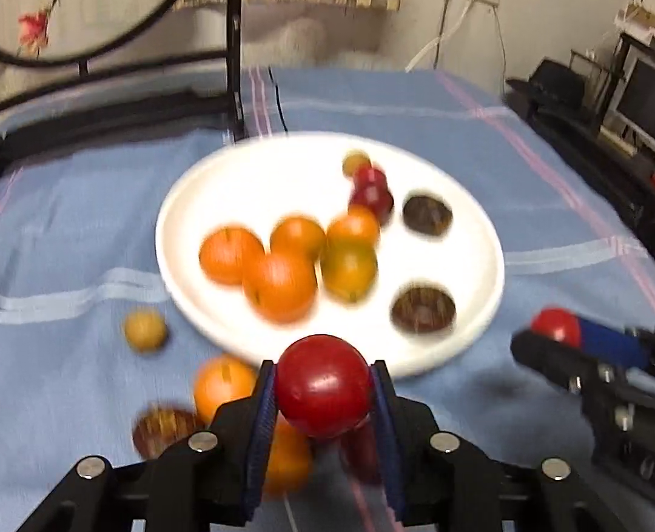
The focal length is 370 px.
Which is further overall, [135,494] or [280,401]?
[280,401]

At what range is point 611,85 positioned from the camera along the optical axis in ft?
3.397

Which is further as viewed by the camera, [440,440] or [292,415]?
[292,415]

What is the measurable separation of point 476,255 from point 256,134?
28.7cm

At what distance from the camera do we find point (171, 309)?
0.235 m

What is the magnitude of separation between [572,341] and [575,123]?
1077 millimetres

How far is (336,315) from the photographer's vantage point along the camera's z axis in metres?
0.240

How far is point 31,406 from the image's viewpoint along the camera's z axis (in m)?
0.168

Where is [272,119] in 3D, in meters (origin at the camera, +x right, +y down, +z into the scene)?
(-0.071, -0.189, 0.451)

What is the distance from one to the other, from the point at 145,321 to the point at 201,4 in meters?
0.976

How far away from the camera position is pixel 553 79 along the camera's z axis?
91.8 centimetres

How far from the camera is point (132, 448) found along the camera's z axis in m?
0.168

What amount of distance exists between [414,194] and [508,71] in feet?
3.914

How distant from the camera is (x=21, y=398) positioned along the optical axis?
0.168m

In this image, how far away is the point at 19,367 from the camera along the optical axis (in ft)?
0.599

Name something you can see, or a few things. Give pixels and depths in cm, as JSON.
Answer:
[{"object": "red tomato", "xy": [323, 385], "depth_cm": 10.0}, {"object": "dark brown fruit", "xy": [164, 430], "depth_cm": 16.0}, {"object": "small tan fruit", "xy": [144, 329], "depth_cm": 20.2}, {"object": "white plate", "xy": [219, 197], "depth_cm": 30.0}]

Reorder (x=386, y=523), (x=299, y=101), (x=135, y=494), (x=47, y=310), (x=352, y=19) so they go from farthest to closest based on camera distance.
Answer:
(x=352, y=19)
(x=299, y=101)
(x=47, y=310)
(x=386, y=523)
(x=135, y=494)

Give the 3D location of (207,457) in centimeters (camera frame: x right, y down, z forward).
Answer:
(-2.5, 4.0, 6.8)
